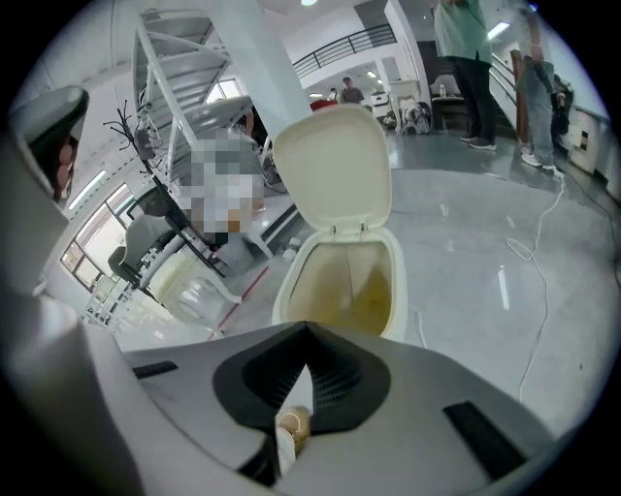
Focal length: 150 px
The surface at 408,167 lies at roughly 64.8 centimetres from the camera.
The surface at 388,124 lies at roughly 186.6 centimetres from the camera.
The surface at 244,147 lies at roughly 74.0 centimetres from the camera.
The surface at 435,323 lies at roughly 37.5 centimetres from the camera.
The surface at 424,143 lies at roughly 88.7 centimetres from the camera.
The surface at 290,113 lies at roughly 63.0 centimetres from the camera.
